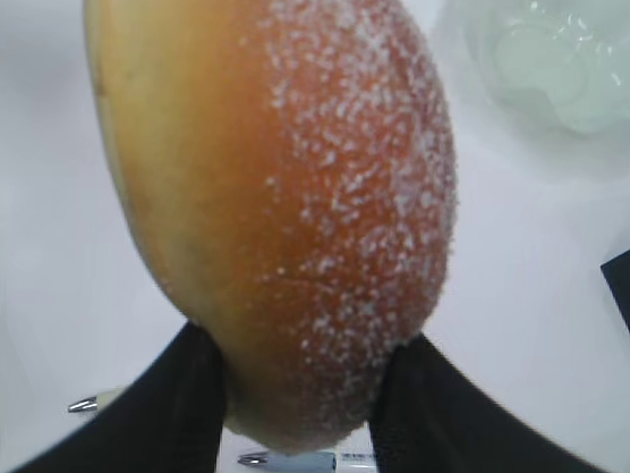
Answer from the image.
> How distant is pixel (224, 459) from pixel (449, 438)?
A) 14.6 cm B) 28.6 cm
B) 28.6 cm
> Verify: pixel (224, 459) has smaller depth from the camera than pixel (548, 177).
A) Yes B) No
A) Yes
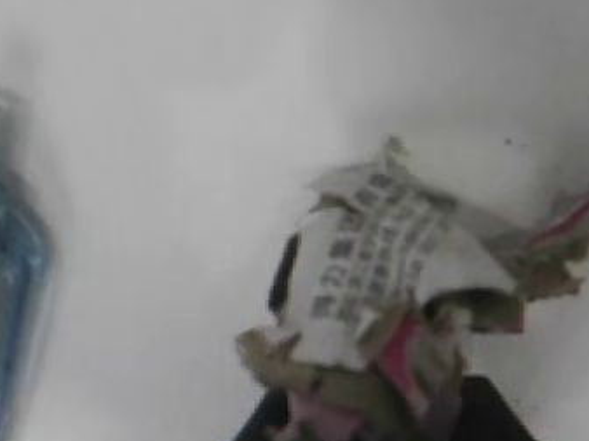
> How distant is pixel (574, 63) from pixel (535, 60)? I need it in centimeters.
0.5 cm
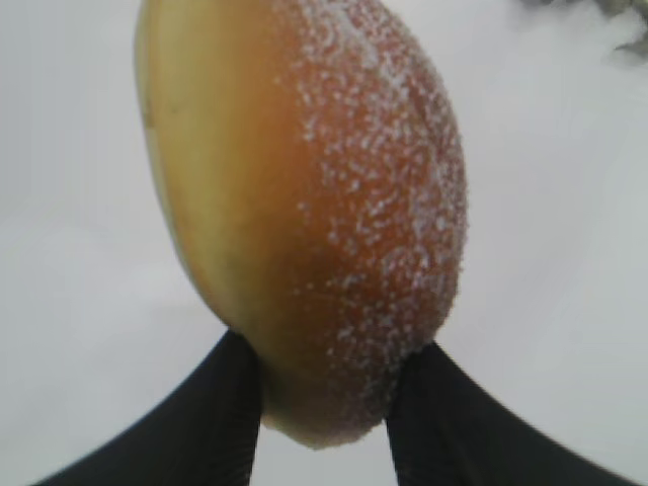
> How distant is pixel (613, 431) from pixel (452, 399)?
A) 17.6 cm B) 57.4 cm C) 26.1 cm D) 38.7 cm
A) 17.6 cm
